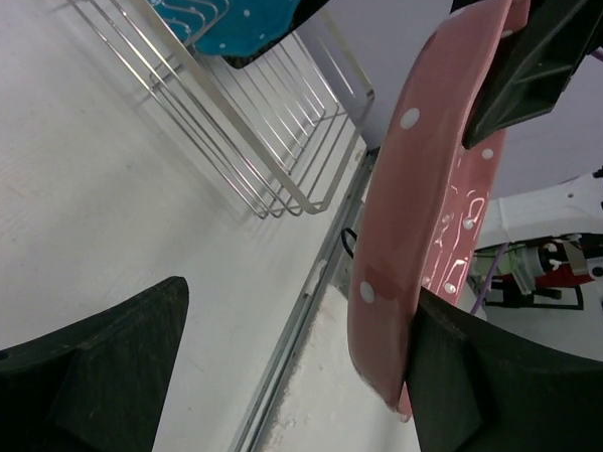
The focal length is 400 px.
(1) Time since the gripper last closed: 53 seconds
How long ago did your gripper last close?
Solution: Your gripper last closed 53 seconds ago.
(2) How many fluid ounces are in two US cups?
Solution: 16 fluid ounces
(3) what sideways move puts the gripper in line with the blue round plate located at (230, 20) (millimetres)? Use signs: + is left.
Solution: 76
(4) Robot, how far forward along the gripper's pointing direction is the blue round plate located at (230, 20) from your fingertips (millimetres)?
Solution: 393
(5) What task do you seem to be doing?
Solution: Loading dishes into a rack
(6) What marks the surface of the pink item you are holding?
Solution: It has white dots scattered over it.
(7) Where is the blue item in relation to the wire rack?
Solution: In the wire rack
